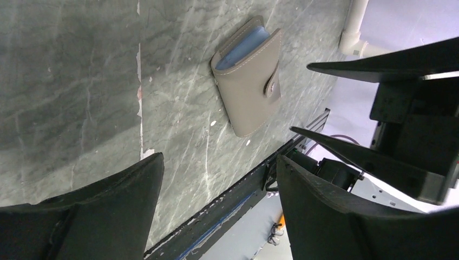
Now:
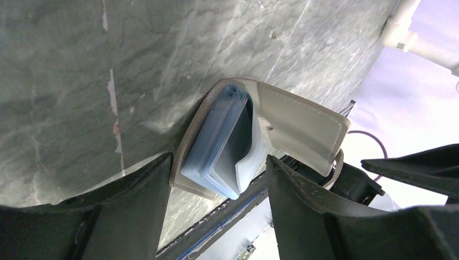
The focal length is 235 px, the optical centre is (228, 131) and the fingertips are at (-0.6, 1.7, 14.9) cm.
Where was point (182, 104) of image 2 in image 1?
[185, 82]
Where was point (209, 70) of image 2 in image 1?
[203, 55]
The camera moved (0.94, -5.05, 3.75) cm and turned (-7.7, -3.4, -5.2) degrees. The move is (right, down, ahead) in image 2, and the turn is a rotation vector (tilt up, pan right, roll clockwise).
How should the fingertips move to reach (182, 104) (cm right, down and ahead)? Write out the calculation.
In image 1: (185, 82)
Lens distortion: small
Without the rotation = (185, 82) rotated by (7.7, 3.4, 5.2) degrees = (204, 45)
Disparity in y = 45 - 104 = -59 px
Pixels from centre = 45 - 131 = -86 px
Depth = (focal length × move down - pixels from centre × move ahead) / disparity = (235 × (-5.05) - (-86) × 3.75) / (-59) = (-1186.75 - (-322.5)) / (-59) = -864.25 / (-59) = 14.6 cm
Right of the camera = (x - centre x) × depth / focal length = (182 - 228) × 14.6 / 235 = -2.9 cm
Down from the camera = (y - centre y) × depth / focal length = (104 - 131) × 14.6 / 235 = -1.7 cm
Offset = (right, down, depth) - fingertips = (-2.9, -1.7, 14.6) - (-0.6, 1.7, 14.9) = (-2.3, -3.4, -0.3) cm
Between the fingers? no
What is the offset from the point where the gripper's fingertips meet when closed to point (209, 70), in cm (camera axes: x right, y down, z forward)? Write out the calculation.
In image 1: (203, 55)
Lens distortion: small
Without the rotation = (203, 55) rotated by (7.7, 3.4, 5.2) degrees = (225, 17)
Disparity in y = 17 - 70 = -53 px
Pixels from centre = 17 - 131 = -114 px
Depth = (focal length × move down - pixels from centre × move ahead) / disparity = (235 × (-5.05) - (-114) × 3.75) / (-53) = (-1186.75 - (-427.5)) / (-53) = -759.25 / (-53) = 14.3 cm
Right of the camera = (x - centre x) × depth / focal length = (209 - 228) × 14.3 / 235 = -1.2 cm
Down from the camera = (y - centre y) × depth / focal length = (70 - 131) × 14.3 / 235 = -3.7 cm
Offset = (right, down, depth) - fingertips = (-1.2, -3.7, 14.3) - (-0.6, 1.7, 14.9) = (-0.6, -5.4, -0.6) cm
Between the fingers? no
